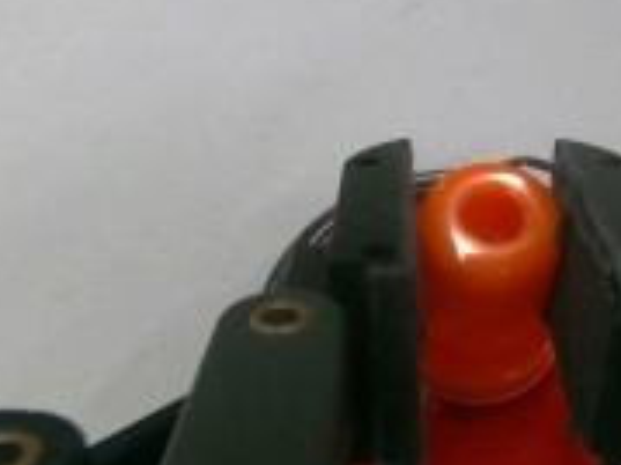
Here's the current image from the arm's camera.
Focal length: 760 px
How much distance separates the camera from the orange knob at [487, 272]?
Answer: Approx. 9.3 centimetres
Can you tell how far the surface at [275, 386] is from the camera?
Answer: Approx. 6.4 centimetres
Seen from the camera, which is farther off, the surface at [466, 255] or the surface at [300, 36]?
Answer: The surface at [300, 36]
